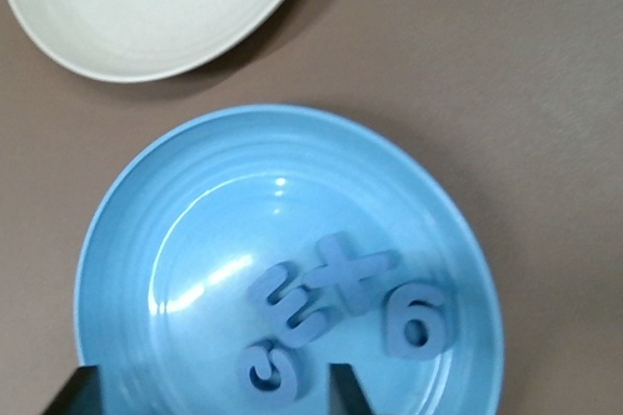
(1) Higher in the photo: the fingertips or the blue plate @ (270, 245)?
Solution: the blue plate @ (270, 245)
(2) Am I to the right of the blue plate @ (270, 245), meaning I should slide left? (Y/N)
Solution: N
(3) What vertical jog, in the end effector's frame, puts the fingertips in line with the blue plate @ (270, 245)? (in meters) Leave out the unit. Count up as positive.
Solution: 0.030
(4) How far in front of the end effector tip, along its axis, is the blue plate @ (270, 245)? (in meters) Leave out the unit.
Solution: 0.077
